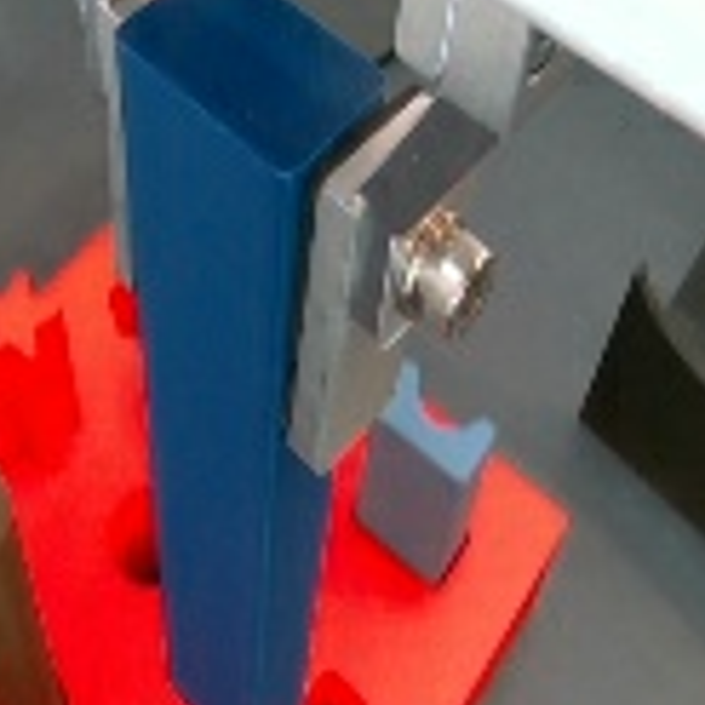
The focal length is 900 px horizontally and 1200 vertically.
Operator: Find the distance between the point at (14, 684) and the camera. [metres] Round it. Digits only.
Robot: 0.26
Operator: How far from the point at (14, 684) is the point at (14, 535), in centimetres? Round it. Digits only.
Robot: 5
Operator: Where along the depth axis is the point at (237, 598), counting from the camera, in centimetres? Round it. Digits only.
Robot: 19
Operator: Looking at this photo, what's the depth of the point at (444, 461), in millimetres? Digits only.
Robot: 315
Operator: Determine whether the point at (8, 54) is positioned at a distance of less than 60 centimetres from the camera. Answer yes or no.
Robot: Yes.
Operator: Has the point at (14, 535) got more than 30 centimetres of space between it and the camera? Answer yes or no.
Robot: No.
